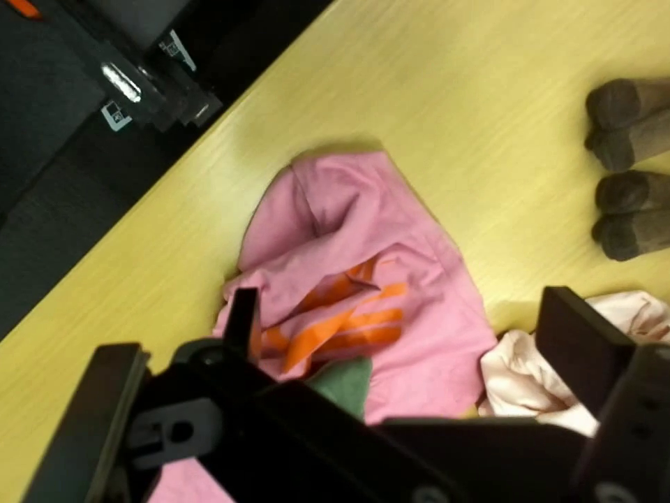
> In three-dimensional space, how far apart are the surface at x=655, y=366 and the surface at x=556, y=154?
Around 295 mm.
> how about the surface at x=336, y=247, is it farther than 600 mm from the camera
Nope.
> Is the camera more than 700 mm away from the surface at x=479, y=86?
Nope.
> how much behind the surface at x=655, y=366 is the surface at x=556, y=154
Around 265 mm.
